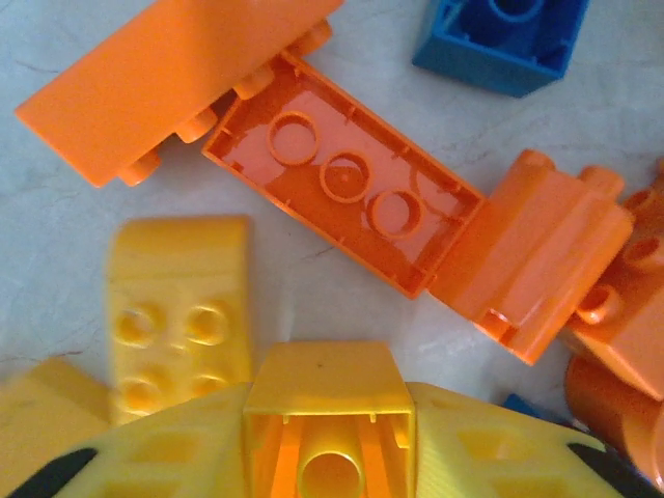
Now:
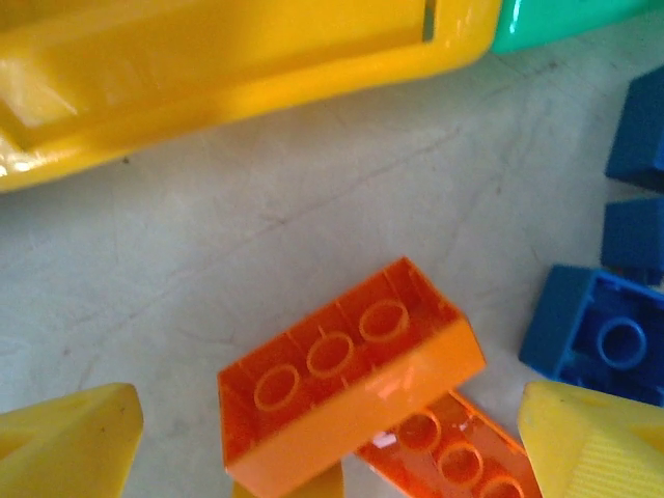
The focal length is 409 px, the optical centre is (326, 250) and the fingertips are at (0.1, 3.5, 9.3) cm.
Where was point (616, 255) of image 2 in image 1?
out of view
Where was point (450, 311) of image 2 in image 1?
out of view
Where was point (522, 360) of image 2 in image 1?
[415, 64]
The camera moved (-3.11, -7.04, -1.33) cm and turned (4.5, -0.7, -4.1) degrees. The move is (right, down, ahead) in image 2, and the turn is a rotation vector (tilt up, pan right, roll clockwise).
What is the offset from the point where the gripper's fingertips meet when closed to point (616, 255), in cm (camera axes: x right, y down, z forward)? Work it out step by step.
Match in image 1: out of view, so can't triangulate
Depth ≈ 11.9 cm
Right of the camera ≈ 8.6 cm
Down from the camera ≈ 0.2 cm
From the fingertips = (right, down, depth) - fingertips = (8.6, 0.2, 11.9) - (0.1, 3.5, 9.3) = (8.5, -3.3, 2.6) cm
Between the fingers? no
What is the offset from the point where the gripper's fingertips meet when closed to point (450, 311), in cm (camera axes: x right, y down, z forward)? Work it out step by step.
Match in image 1: out of view, so can't triangulate
Depth ≈ 9.3 cm
Right of the camera = (x - centre x) × depth / focal length = (450 - 326) × 9.3 / 409 = 2.8 cm
Down from the camera = (y - centre y) × depth / focal length = (311 - 250) × 9.3 / 409 = 1.4 cm
From the fingertips = (right, down, depth) - fingertips = (2.8, 1.4, 9.3) - (0.1, 3.5, 9.3) = (2.7, -2.1, 0.0) cm
Between the fingers? no
